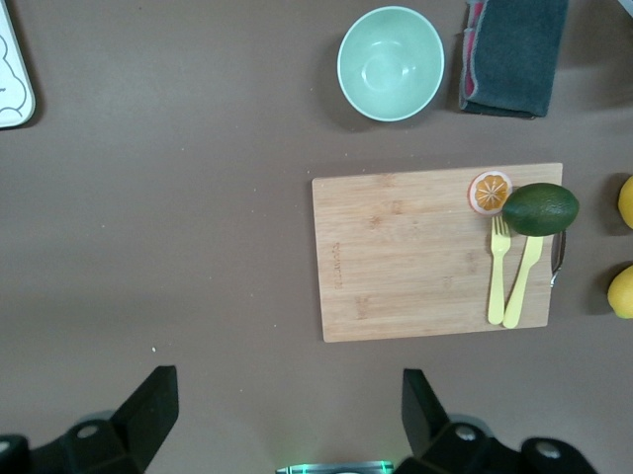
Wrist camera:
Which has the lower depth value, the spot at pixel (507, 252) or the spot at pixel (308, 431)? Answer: That would be the spot at pixel (507, 252).
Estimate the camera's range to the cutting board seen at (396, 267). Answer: It's about 528 mm away.
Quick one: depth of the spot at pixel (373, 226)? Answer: I'd estimate 513 mm.
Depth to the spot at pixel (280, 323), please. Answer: Estimated at 563 mm.
